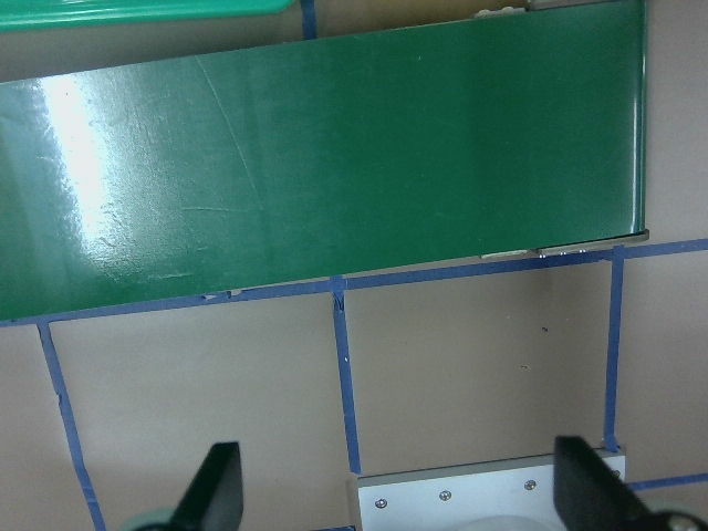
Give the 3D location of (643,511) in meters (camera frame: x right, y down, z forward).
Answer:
(0.062, 0.053, 0.110)

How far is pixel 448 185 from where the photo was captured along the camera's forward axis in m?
0.336

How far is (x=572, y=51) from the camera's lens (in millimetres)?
319

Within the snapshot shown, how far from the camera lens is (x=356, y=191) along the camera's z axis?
1.098 ft

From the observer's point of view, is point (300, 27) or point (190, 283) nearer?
point (190, 283)

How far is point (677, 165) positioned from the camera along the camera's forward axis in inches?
16.18

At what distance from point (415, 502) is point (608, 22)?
1.363ft

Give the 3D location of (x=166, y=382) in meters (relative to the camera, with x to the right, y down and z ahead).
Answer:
(-0.162, 0.100, 0.439)

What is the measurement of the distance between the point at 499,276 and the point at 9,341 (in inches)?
16.08

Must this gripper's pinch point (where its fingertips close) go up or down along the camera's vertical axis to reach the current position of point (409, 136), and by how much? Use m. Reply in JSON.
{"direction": "up", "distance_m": 0.140}

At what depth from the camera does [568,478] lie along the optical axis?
135 millimetres

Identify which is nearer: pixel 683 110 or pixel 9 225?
pixel 9 225

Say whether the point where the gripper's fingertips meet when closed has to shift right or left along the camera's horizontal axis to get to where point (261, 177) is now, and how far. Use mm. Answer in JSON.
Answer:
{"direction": "left", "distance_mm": 72}

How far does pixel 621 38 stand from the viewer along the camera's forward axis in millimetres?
318

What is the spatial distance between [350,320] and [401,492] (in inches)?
6.85

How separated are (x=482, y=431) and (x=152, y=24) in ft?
1.403

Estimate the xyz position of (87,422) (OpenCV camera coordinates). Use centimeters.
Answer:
(-23.3, 13.6, 44.6)

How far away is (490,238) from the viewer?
0.346 meters

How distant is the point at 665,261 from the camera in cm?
43.3

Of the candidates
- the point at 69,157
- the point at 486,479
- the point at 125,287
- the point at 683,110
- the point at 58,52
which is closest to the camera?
the point at 69,157

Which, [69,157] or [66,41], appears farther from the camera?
[66,41]

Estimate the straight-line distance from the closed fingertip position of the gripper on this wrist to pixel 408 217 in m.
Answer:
0.203

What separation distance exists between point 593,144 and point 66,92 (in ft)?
1.088

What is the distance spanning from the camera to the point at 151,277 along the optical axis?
342 millimetres

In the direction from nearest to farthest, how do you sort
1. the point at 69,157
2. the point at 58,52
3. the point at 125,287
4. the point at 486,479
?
the point at 69,157
the point at 125,287
the point at 58,52
the point at 486,479

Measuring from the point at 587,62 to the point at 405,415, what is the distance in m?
0.312

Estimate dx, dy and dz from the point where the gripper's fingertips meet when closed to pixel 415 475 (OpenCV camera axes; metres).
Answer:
(0.043, 0.135, 0.314)
